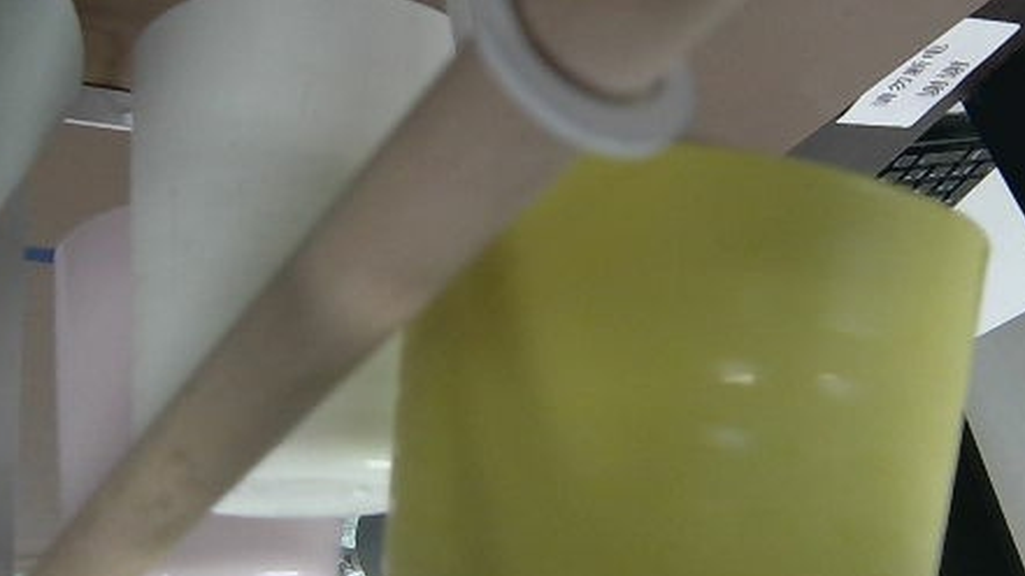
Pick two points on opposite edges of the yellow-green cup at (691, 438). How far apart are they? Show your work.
Actual size ≈ 6.8 cm
Edge pixels: (401, 413), (955, 461)
Size in the image = sqrt((955 - 401)^2 + (461 - 413)^2) = 556 px
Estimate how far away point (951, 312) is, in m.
0.126
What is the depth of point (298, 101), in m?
0.183
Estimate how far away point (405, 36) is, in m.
0.194
